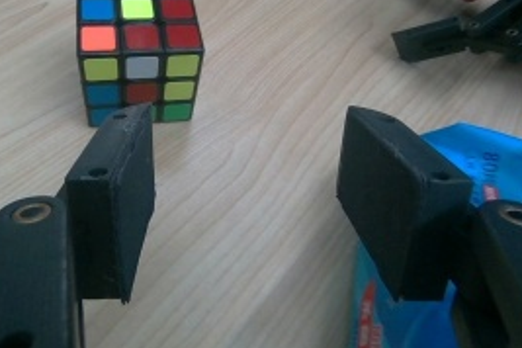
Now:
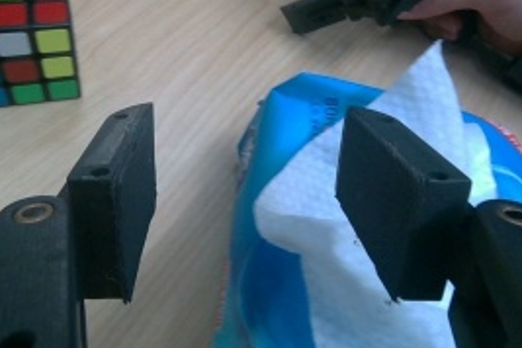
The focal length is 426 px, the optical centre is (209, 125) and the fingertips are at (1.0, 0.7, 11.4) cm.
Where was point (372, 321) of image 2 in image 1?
out of view
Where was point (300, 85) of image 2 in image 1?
[455, 135]
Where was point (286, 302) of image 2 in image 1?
out of view
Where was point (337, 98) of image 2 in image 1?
[498, 154]
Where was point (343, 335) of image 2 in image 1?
out of view
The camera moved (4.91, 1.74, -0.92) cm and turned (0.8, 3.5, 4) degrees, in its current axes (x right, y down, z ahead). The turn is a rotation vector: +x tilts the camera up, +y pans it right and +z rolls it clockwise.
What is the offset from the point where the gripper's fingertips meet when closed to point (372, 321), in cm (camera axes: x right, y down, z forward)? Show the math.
Same point in image 1: out of view, so can't triangulate
Estimated depth ≈ 12.4 cm
Right of the camera = (x − centre x) × depth / focal length = (372 − 209) × 12.4 / 426 = 4.7 cm
Down from the camera = (y − centre y) × depth / focal length = (321 − 125) × 12.4 / 426 = 5.7 cm
From the fingertips = (right, down, depth) − fingertips = (4.7, 5.7, 12.4) − (1.0, 0.7, 11.4) = (3.7, 5.0, 1.0) cm
Between the fingers? no
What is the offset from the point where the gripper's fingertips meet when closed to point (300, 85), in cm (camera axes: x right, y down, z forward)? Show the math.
Same point in image 1: (455, 135)
Lens distortion: small
Corrected for the turn = (455, 135) rotated by (-0.8, -3.5, -4) degrees = (422, 125)
Shift in x = 422 − 300 = 122 px
Pixels from centre = 422 − 209 = 213 px
Depth = (focal length × move right − pixels from centre × move ahead) / shift = (426 × 4.91 − 213 × (-0.92)) / 122 = (2091.66 − (-195.96)) / 122 = 2287.62 / 122 = 18.8 cm
Right of the camera = (x − centre x) × depth / focal length = (300 − 209) × 18.8 / 426 = 4.0 cm
Down from the camera = (y − centre y) × depth / focal length = (85 − 125) × 18.8 / 426 = -1.8 cm
From the fingertips = (right, down, depth) − fingertips = (4.0, -1.8, 18.8) − (1.0, 0.7, 11.4) = (3.0, -2.5, 7.4) cm
Between the fingers? no
